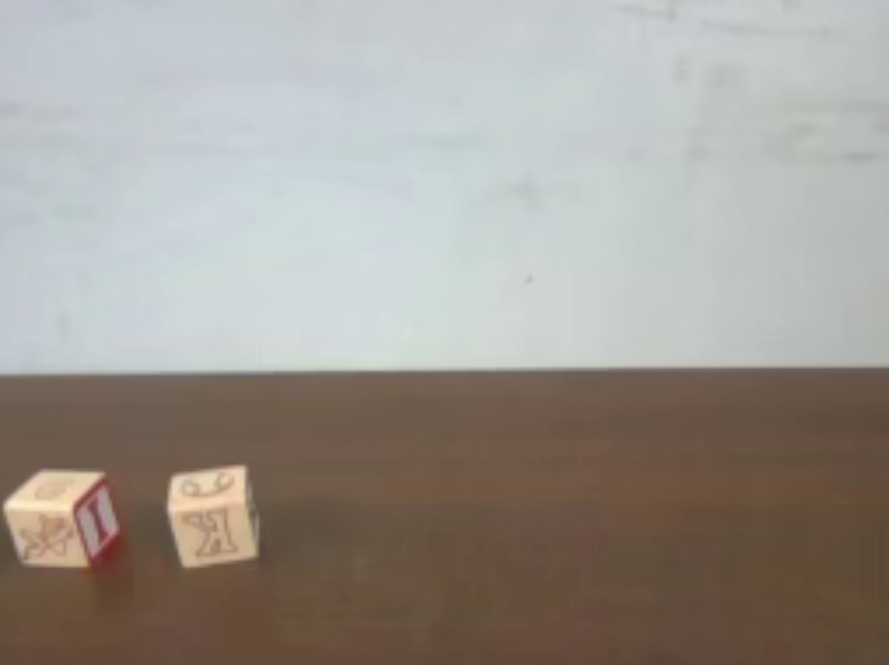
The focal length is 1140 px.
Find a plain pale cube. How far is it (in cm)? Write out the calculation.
Position in the image: (208, 498)
Edge pixels: (206, 469), (220, 563)
Apparent span = sqrt((220 - 206)**2 + (563 - 469)**2) = 95 px
Actual span ~ 3.9 cm
Distance from the camera = focal length * actual span / apparent span = 1140 * 3.9 / 95 = 46.8 cm
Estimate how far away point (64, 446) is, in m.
0.570
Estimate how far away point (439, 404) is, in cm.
59.7
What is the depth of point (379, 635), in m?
0.419
